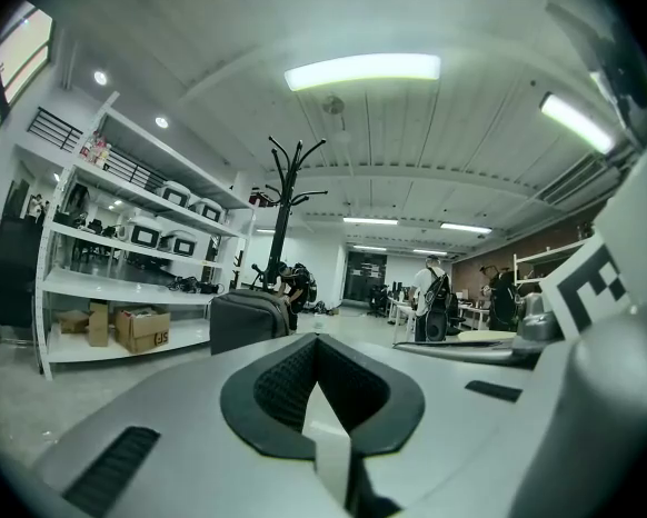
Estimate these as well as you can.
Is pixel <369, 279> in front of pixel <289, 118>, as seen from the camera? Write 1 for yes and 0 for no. 0
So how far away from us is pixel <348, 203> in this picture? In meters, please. around 3.68 m
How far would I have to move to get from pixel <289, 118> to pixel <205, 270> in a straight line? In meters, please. around 4.14 m
